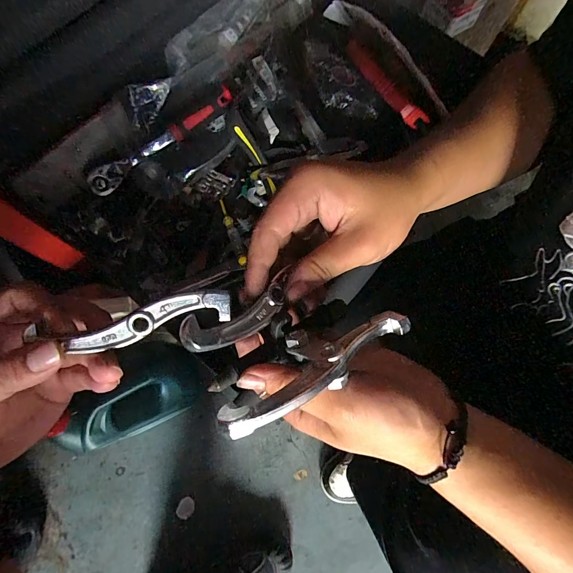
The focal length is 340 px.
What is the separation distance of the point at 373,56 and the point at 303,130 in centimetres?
15.0

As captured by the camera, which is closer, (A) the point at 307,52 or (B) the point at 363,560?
(A) the point at 307,52

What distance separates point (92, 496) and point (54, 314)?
648 millimetres

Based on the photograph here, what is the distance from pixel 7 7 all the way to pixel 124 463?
72.4 cm

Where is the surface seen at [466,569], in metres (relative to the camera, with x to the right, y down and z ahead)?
(0.127, 0.200, 0.237)

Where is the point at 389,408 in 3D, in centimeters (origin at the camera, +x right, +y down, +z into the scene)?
(5.8, 6.9, 18.9)

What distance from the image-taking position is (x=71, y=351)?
0.698 feet

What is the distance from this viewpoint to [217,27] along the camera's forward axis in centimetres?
52.6

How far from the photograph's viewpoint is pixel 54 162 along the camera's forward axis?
0.473 metres

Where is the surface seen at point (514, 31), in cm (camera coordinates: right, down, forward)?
(59.8, -66.8, 88.2)

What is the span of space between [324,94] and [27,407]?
50.6cm

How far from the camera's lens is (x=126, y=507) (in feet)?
2.187

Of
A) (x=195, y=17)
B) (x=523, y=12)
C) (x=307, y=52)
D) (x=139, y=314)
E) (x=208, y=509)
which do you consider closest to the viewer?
(x=139, y=314)

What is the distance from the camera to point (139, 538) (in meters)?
0.650

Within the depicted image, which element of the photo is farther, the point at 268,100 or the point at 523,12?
the point at 523,12

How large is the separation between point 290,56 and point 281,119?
0.310 ft

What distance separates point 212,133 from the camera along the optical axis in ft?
1.693

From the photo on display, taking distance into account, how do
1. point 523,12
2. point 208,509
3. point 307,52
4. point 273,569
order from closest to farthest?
point 307,52 < point 273,569 < point 208,509 < point 523,12

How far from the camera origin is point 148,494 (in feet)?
2.209

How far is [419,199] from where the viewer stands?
0.773ft

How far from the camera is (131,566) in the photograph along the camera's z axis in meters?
0.635

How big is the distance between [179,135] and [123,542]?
75.0 centimetres

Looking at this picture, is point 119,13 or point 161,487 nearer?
point 119,13
